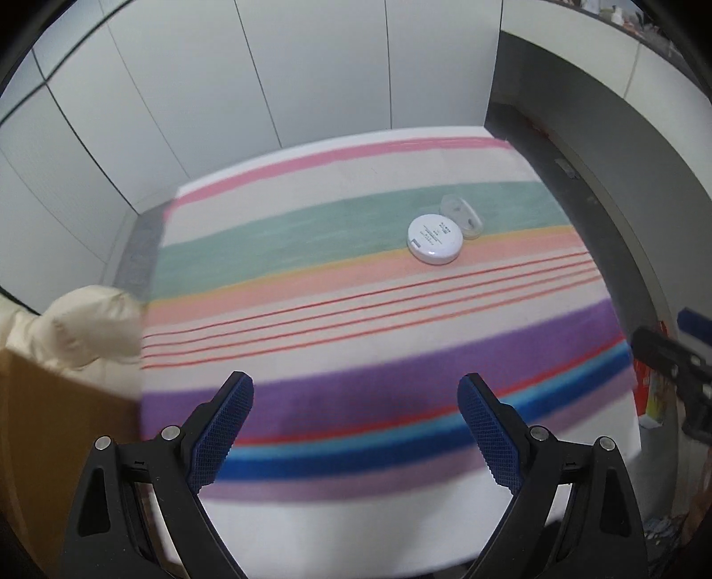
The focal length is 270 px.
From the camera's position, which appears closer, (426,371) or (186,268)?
(426,371)

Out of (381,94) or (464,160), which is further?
(381,94)

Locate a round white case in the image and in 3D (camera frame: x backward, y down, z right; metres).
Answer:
(435, 239), at (-0.252, -0.060, 0.078)

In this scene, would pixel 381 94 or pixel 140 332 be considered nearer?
pixel 140 332

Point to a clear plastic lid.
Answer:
(463, 216)

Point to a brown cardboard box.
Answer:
(45, 423)

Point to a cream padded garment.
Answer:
(85, 325)

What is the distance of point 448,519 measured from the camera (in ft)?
0.53

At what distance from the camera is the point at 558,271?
24.2 cm

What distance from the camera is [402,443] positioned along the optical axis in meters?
0.19

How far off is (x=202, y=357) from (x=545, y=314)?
34.5 cm

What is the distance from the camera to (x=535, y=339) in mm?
216

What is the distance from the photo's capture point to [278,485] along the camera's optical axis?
0.18 m

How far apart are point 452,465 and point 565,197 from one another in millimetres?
1237

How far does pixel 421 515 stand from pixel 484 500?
5.4 centimetres

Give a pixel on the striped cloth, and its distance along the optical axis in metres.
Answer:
[312, 312], 0.249 metres

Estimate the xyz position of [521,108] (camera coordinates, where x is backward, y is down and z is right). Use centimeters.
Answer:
(-119.4, -125.7, 108.5)

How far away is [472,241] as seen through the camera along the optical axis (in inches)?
10.54

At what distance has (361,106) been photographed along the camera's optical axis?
34.00 inches

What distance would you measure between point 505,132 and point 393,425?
1536 mm

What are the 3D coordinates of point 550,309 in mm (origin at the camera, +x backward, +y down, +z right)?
(-226, 8, 199)

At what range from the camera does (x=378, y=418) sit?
0.672 ft
